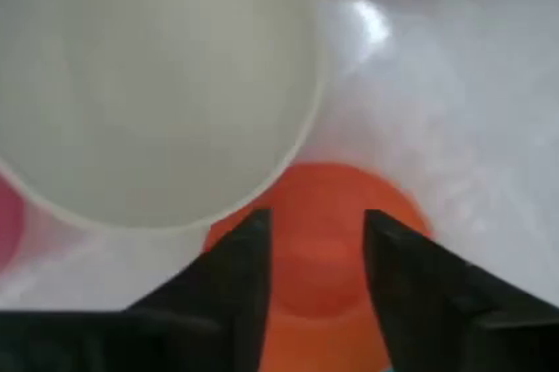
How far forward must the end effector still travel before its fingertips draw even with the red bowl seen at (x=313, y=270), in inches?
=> 4.2
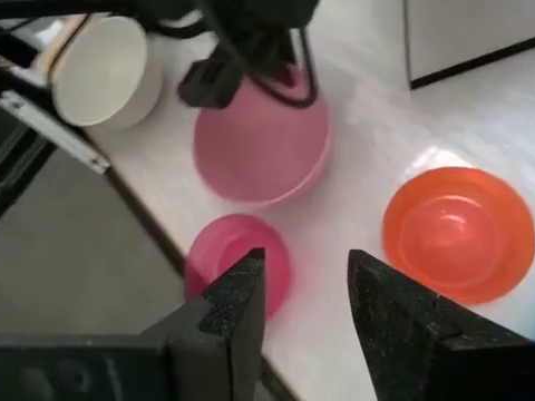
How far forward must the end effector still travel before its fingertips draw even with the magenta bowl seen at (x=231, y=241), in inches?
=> 11.1
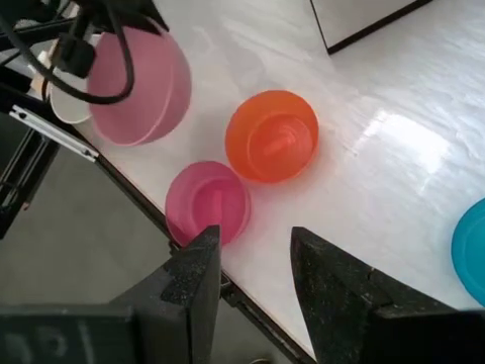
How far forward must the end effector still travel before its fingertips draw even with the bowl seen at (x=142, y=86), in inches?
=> 13.5
